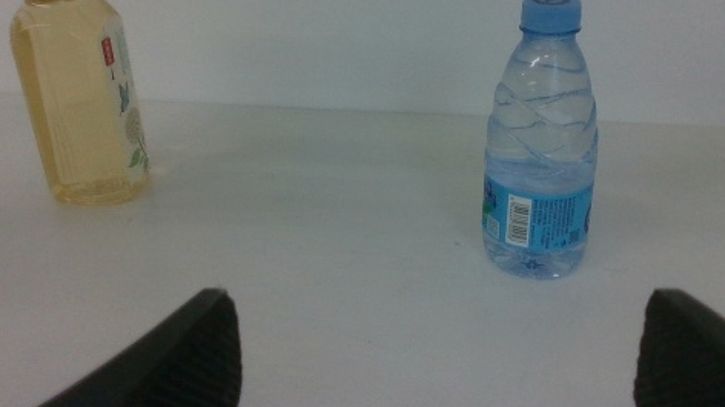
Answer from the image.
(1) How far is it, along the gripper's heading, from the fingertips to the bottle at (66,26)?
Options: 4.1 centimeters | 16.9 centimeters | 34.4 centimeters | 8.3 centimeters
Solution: 34.4 centimeters
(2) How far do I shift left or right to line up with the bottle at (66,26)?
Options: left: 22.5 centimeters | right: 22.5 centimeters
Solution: left: 22.5 centimeters
